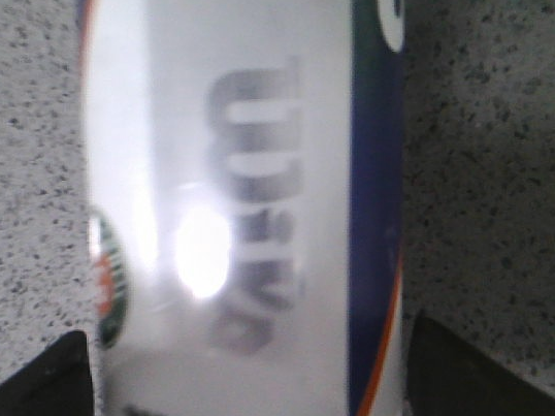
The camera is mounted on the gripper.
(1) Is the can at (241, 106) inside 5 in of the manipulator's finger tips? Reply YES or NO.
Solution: YES
